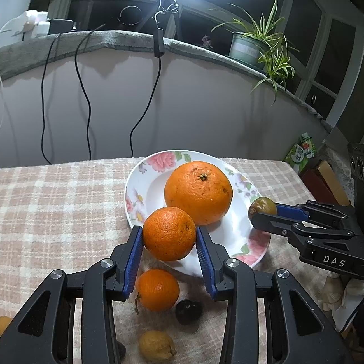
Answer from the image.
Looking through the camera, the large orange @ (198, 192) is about 0.158 metres away.
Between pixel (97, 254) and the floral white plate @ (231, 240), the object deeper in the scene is the floral white plate @ (231, 240).
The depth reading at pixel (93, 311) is 0.043 metres.
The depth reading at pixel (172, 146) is 0.489 metres.
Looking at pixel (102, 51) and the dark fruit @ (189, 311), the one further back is pixel (102, 51).
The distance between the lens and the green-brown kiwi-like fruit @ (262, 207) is 0.164 metres.
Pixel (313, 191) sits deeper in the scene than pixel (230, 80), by 0.253 metres.
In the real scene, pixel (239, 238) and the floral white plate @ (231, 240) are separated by 0.009 metres, point to point.
